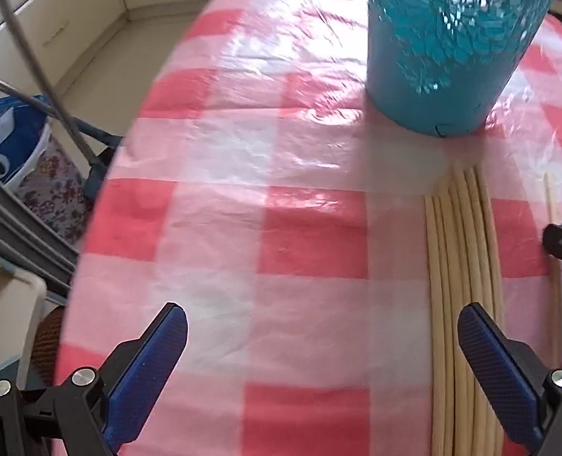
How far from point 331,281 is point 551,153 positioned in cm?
20.4

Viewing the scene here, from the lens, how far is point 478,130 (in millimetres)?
214

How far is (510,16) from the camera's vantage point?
11.6 centimetres

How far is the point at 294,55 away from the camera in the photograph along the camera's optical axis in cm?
26.3

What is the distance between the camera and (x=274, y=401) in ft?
0.462

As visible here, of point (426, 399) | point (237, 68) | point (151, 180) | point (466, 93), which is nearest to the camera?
point (426, 399)

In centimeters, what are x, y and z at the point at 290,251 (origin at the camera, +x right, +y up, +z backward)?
(0.5, -1.2, -17.9)

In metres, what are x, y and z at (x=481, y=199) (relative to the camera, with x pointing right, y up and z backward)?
(0.125, 0.017, -0.186)

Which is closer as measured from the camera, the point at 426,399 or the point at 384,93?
the point at 426,399

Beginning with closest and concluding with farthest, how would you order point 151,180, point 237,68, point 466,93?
point 466,93, point 151,180, point 237,68

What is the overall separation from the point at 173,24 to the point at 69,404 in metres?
1.431

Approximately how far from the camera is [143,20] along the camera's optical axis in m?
1.197

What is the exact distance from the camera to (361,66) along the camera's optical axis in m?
0.253

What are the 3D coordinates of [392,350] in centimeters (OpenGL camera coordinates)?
(5.2, -6.0, -14.9)

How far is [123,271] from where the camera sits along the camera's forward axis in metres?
0.176

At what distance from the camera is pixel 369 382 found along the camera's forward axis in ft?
0.466

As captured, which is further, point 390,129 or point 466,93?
point 390,129

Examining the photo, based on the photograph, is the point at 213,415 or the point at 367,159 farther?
the point at 367,159

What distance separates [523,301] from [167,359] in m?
0.179

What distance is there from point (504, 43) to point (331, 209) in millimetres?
139

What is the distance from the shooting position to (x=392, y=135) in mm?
215

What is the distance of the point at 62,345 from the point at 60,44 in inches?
47.43

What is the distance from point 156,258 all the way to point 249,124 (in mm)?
109
